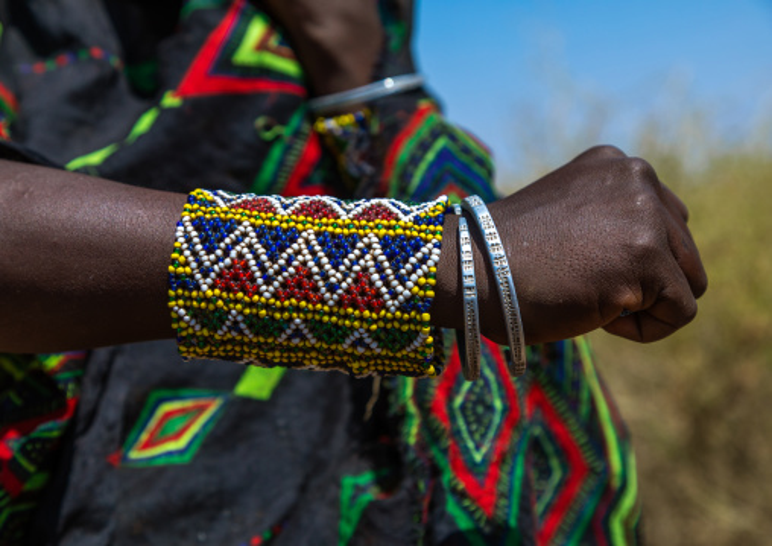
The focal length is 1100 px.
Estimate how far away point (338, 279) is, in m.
0.401
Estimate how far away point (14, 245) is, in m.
0.398
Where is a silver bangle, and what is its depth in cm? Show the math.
Location: (502, 285)
Edges: (477, 196), (523, 373)
Apparent span = √((523 − 477)² + (373 − 196)²) = 183 px
True span ≈ 6.7 cm
Depth = focal length × true span ÷ apparent span = 1100 × 6.7 ÷ 183 = 40.3 cm
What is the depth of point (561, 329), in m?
0.411
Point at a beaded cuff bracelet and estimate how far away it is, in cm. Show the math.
Location: (309, 282)
Edges: (169, 269), (433, 294)
Apparent span = √((433 − 169)² + (294 − 269)²) = 265 px
True span ≈ 9.8 cm
Depth = focal length × true span ÷ apparent span = 1100 × 9.8 ÷ 265 = 40.7 cm
